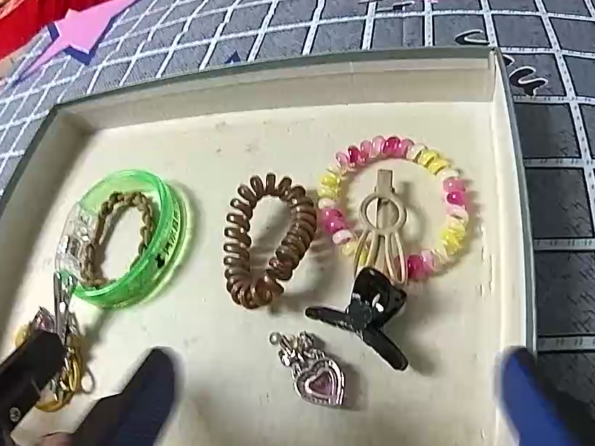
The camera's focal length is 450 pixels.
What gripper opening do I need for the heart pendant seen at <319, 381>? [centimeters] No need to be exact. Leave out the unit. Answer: 2
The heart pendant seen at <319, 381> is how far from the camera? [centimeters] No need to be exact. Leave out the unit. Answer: 16
